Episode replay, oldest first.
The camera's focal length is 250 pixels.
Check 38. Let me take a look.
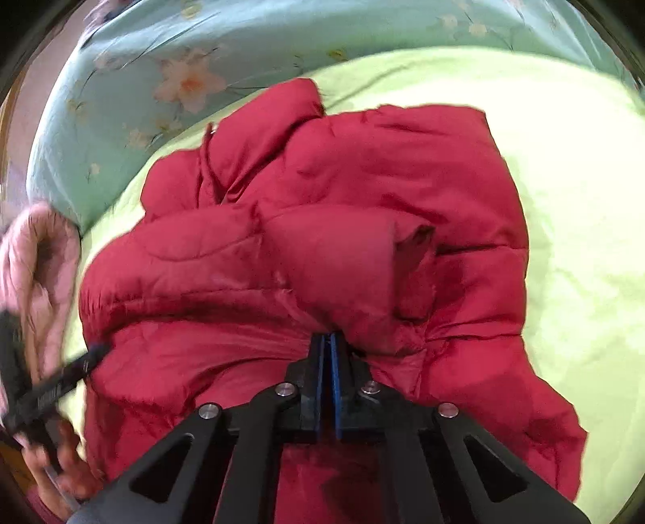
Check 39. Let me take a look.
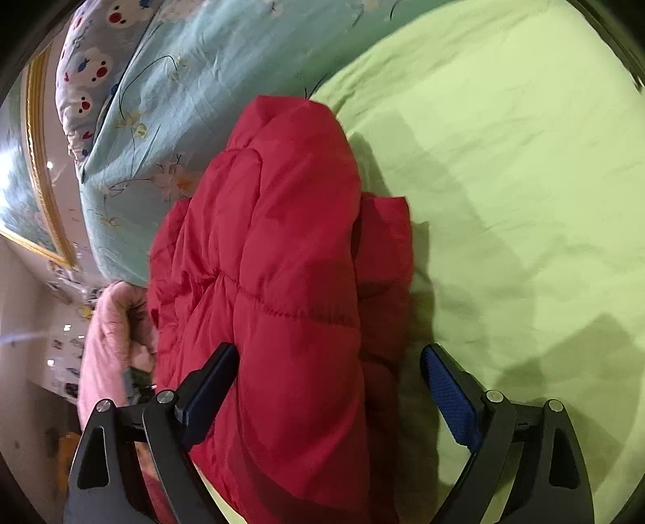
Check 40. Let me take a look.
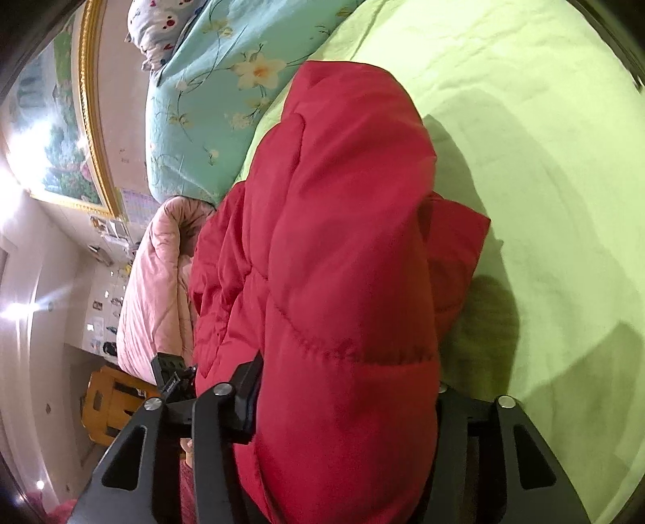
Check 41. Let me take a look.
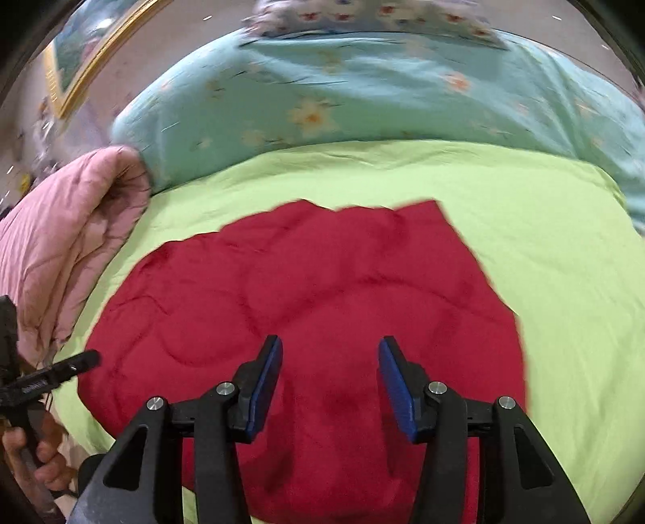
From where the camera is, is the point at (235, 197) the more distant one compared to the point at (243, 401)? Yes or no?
Yes
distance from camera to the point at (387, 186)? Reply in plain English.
Maybe 16.6 in.
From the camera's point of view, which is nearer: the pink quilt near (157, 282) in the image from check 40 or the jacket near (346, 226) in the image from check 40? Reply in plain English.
That would be the jacket.
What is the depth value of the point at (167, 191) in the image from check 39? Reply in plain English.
Estimated at 12.9 in.
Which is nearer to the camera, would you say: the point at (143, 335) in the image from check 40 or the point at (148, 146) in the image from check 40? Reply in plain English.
The point at (148, 146) in the image from check 40.
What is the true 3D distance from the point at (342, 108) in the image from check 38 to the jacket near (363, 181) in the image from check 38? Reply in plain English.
Estimated: 6.9 in.
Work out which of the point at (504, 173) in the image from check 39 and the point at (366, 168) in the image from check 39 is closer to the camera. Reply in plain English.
I'd say the point at (504, 173) in the image from check 39.
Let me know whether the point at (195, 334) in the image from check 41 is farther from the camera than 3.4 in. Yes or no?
Yes
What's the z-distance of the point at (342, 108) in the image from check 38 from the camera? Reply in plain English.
9.1 in.
